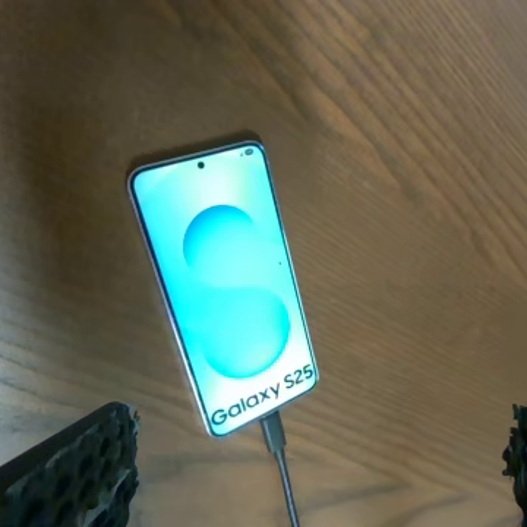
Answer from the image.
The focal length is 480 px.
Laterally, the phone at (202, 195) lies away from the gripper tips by 0.056 metres left.
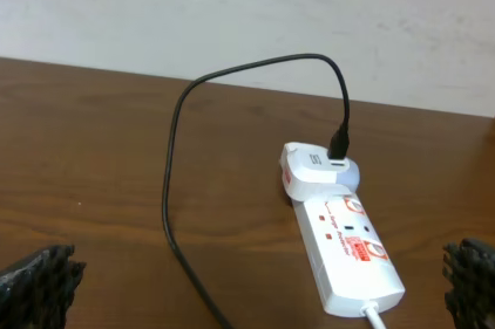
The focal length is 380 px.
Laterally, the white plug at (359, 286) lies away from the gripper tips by 0.074 metres right.
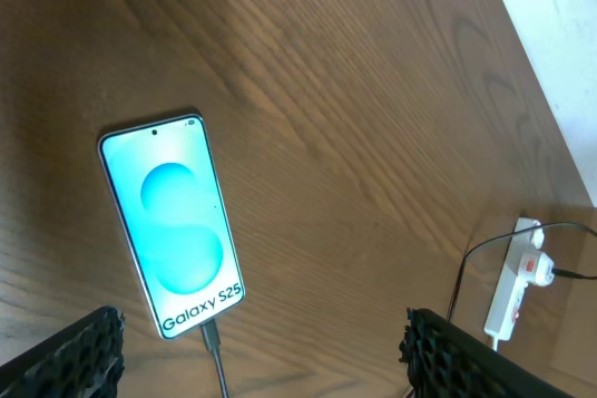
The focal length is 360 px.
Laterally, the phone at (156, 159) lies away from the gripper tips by 0.066 metres left.
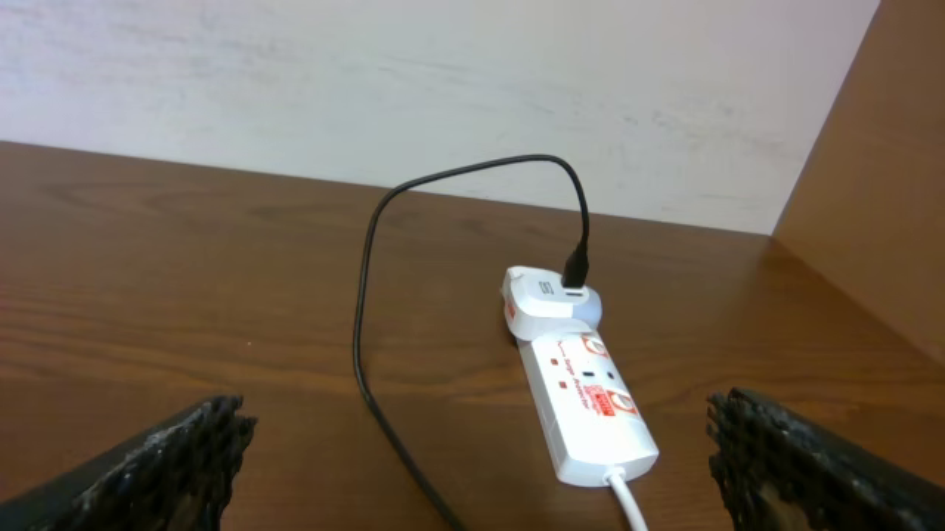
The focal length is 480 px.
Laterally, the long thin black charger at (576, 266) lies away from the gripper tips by 0.078 metres right.
